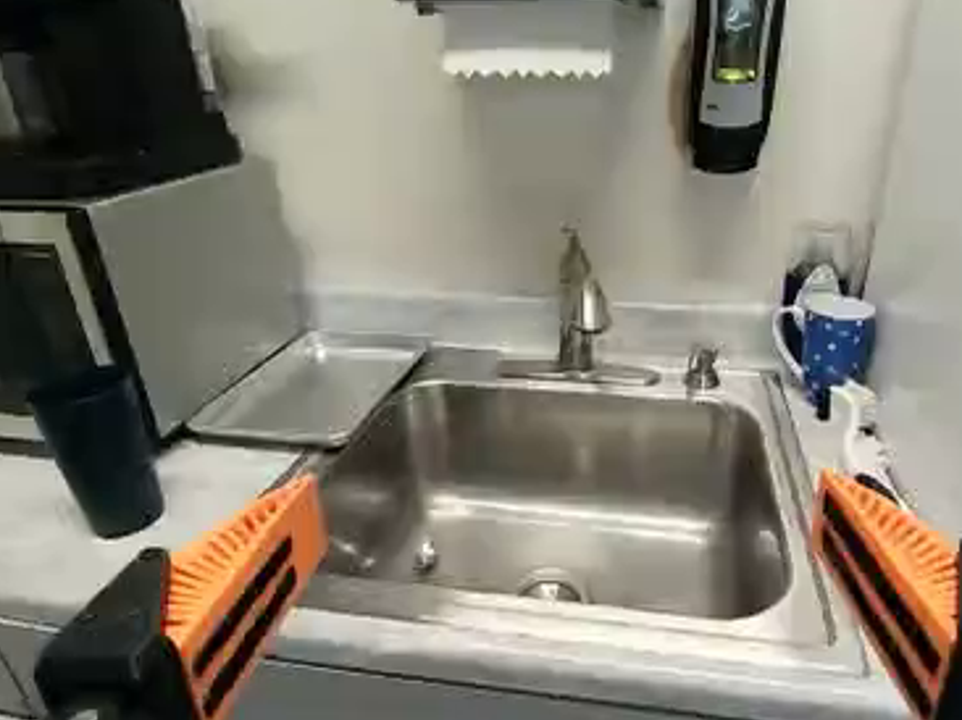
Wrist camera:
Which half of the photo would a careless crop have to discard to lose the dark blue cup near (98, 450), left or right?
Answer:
Left
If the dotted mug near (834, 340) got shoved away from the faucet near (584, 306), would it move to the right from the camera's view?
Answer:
Yes
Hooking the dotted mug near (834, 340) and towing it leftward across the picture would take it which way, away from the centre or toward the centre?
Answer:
Toward the centre
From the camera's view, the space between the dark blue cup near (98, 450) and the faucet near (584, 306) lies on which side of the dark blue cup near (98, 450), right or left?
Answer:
Right
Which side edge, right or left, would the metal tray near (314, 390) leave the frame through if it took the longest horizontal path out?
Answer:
Right
